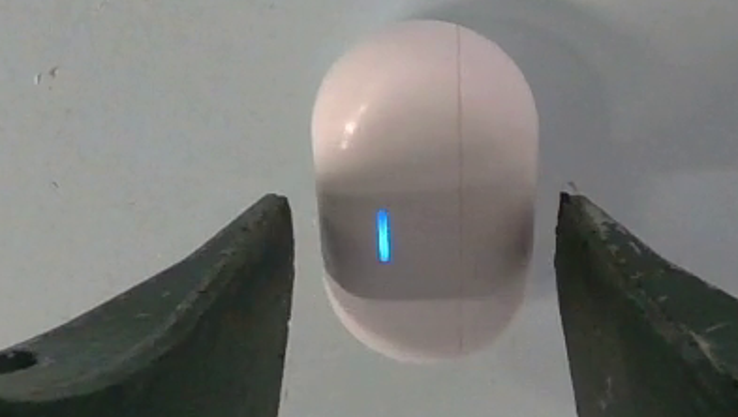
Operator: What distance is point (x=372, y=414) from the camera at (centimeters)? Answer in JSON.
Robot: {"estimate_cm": 19.4}
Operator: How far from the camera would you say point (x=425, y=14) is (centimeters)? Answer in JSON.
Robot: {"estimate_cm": 14.5}
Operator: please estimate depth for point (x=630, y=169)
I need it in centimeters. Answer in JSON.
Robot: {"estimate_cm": 15.8}
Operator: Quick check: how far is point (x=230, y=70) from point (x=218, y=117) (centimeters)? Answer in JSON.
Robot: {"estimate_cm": 1.0}
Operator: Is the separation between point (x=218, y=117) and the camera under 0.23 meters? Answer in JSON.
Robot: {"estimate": true}
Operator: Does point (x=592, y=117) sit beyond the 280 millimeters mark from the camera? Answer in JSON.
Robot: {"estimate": false}
